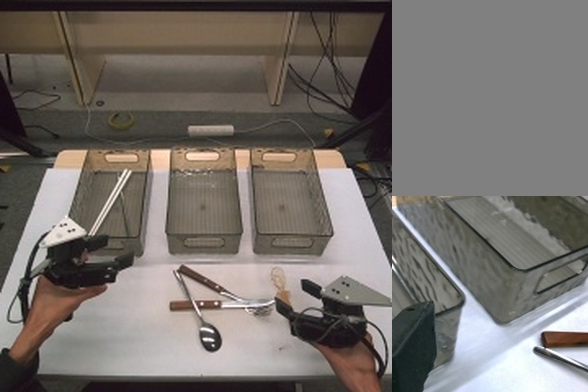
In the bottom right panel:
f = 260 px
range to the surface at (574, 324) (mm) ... 284
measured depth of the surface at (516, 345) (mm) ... 252
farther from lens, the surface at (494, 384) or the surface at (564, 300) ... surface at (564, 300)
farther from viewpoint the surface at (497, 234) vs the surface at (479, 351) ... surface at (497, 234)
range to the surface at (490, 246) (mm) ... 227
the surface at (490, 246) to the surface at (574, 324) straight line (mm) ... 134
